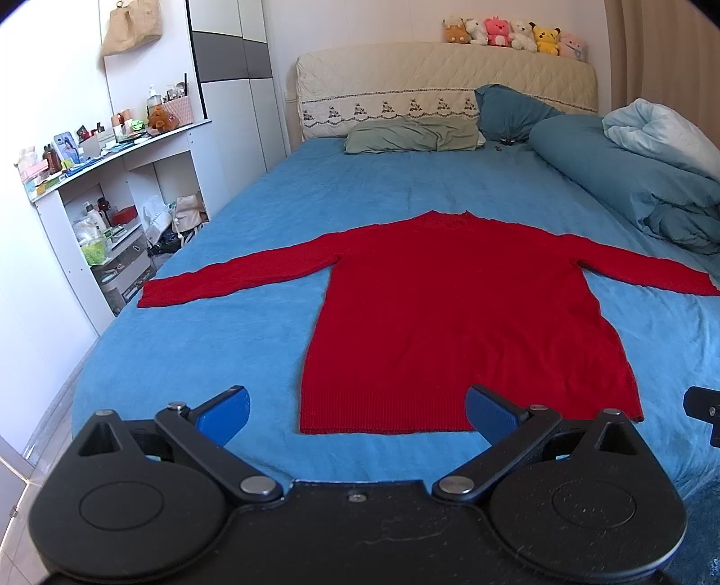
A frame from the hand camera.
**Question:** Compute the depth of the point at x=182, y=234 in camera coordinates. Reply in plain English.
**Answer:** The camera is separated from the point at x=182, y=234 by 114.1 cm.

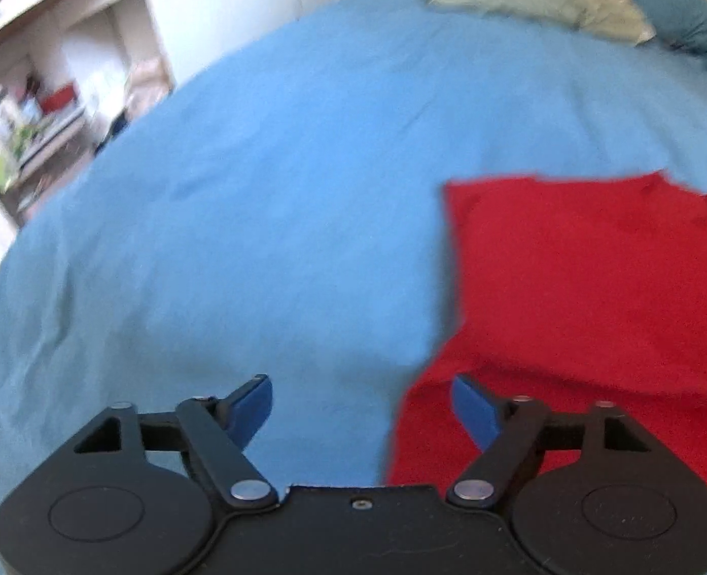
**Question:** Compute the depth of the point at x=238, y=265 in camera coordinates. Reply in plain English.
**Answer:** The camera is separated from the point at x=238, y=265 by 22.6 cm.

